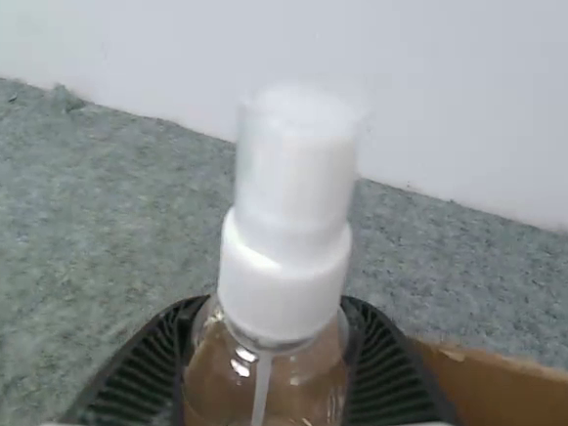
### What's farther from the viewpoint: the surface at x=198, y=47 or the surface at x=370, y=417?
surface at x=198, y=47

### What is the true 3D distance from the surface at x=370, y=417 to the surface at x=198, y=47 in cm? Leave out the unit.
29.1

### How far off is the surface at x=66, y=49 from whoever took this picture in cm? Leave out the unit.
36.7

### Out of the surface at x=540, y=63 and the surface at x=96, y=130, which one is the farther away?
surface at x=96, y=130

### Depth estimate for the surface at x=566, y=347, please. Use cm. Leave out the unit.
20.9

